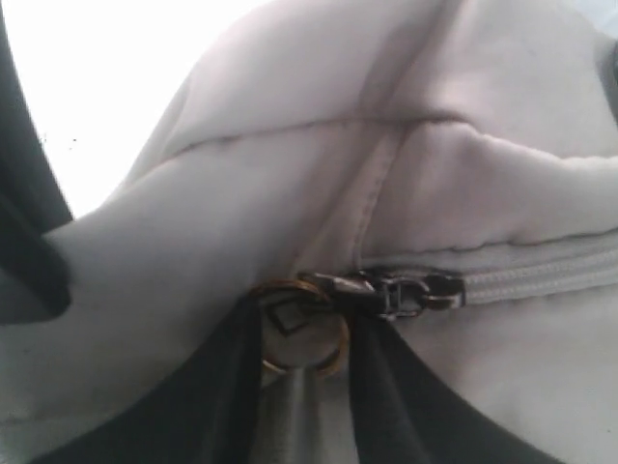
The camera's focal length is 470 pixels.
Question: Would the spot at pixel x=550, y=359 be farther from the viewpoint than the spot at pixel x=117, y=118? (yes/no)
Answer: no

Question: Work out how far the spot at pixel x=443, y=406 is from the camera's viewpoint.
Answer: 0.075m

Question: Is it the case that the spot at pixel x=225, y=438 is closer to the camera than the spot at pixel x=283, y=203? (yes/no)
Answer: yes

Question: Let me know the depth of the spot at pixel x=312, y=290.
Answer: 0.117m

